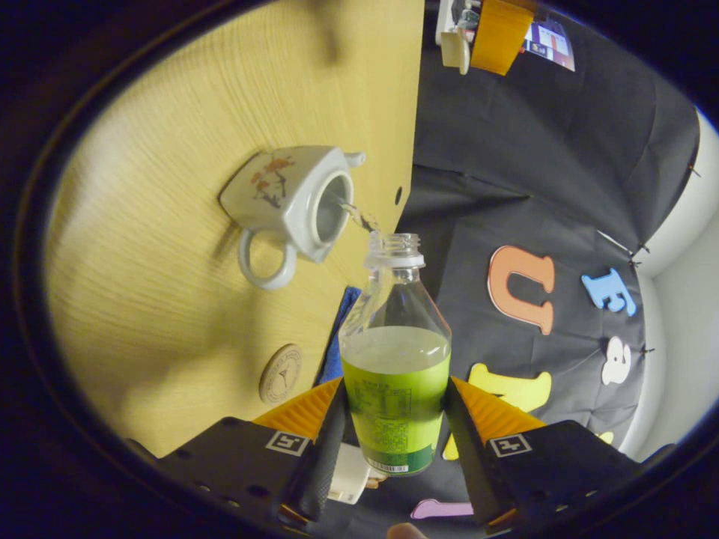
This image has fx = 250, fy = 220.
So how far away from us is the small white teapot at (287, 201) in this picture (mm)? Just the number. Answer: 98
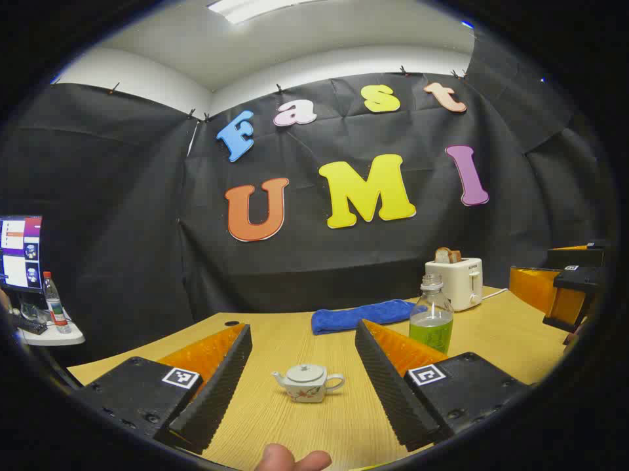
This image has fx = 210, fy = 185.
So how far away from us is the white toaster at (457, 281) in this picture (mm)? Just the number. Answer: 470
